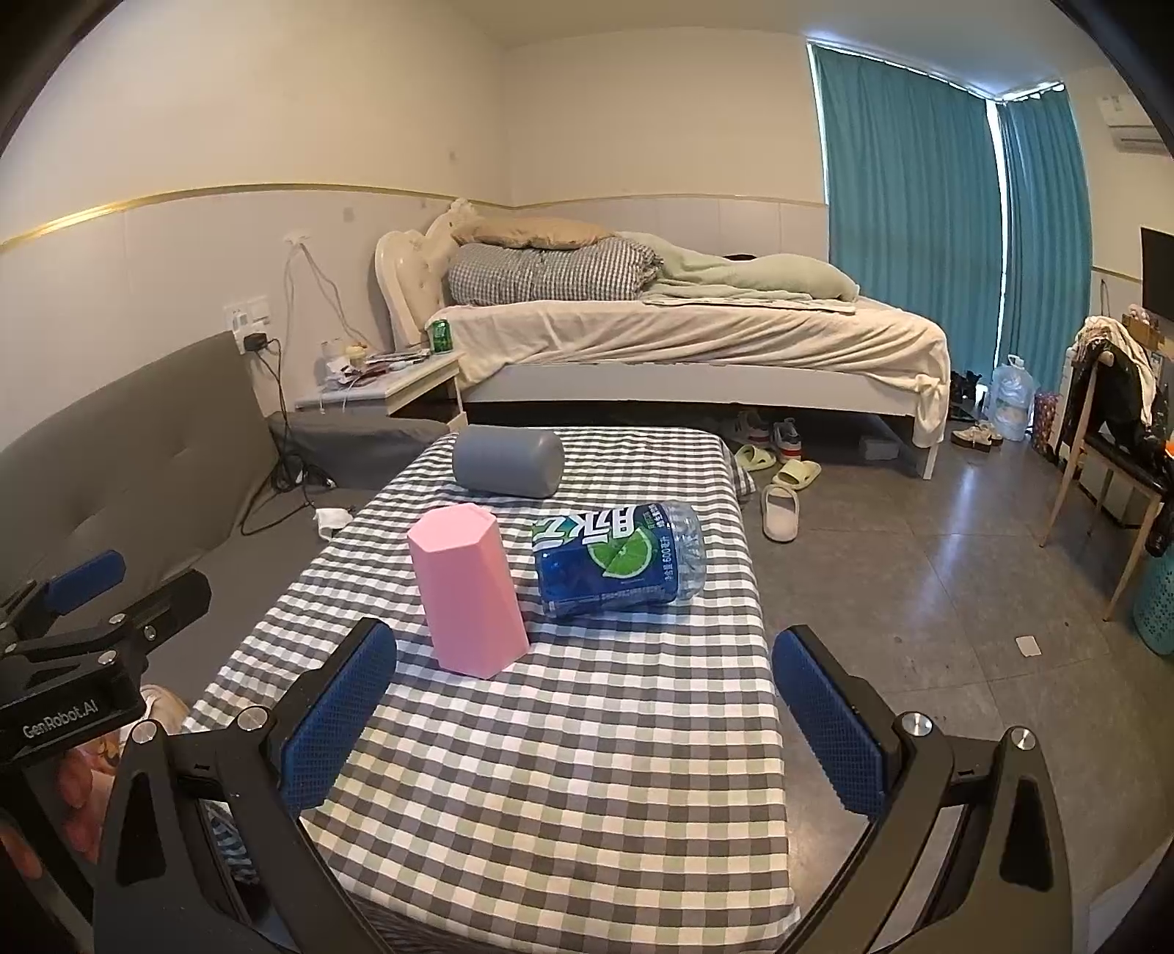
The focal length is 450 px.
Input: In a depth image where larger numbers mean farther from the camera, which would have the smaller value, the blue bottle near (621,562) or the grey cylinder near (508,461)?
Output: The blue bottle
Input: If a radar at the camera scanned the scene, which of the grey cylinder near (508,461) or the blue bottle near (621,562) would give the shorter echo delay?
Output: The blue bottle
